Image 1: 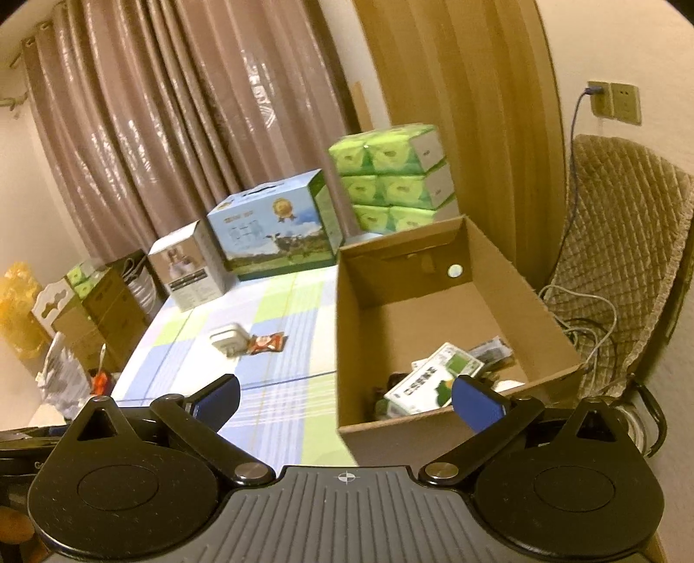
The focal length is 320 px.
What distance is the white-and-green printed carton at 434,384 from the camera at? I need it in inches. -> That's 12.8 in.
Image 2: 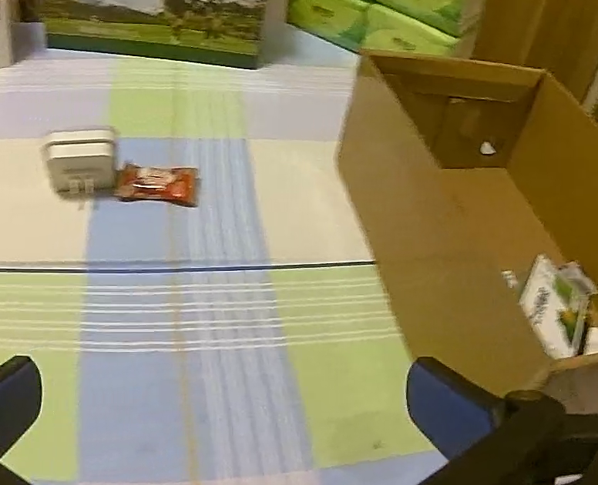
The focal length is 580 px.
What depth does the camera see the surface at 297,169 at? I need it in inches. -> It's 21.8 in away.
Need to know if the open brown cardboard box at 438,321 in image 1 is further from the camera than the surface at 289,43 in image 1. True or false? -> False
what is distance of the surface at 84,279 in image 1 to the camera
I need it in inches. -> The surface at 84,279 in image 1 sits about 47.9 in away.
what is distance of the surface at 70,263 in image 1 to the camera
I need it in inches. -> It's about 61.6 in away.
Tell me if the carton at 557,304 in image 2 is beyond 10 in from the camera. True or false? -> True
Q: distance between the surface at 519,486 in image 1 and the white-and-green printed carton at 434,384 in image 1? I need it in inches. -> I'd say 11.4 in.
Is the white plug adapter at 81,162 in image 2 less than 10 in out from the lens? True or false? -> False
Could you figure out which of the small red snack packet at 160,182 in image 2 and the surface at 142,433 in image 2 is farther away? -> That would be the small red snack packet at 160,182 in image 2.
